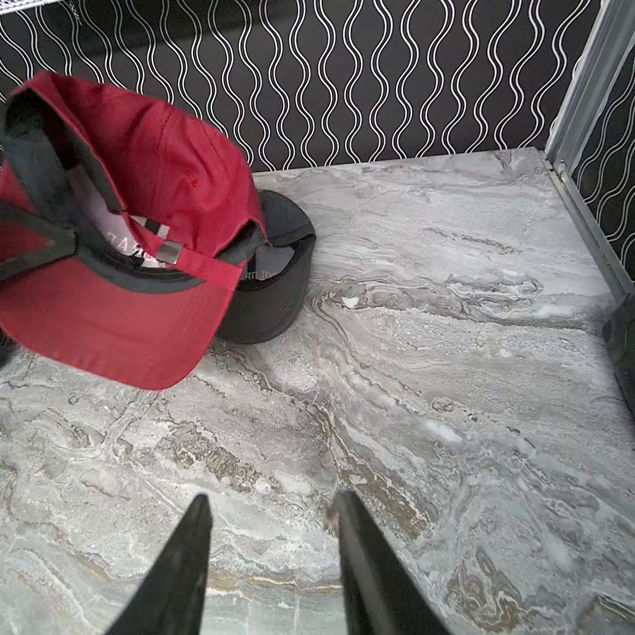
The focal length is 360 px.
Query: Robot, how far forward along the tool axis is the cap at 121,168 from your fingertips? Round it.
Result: Around 26 cm to go.
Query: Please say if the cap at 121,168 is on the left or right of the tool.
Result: That's left.
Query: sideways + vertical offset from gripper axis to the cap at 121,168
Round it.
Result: Move 14 cm to the left and 5 cm up.
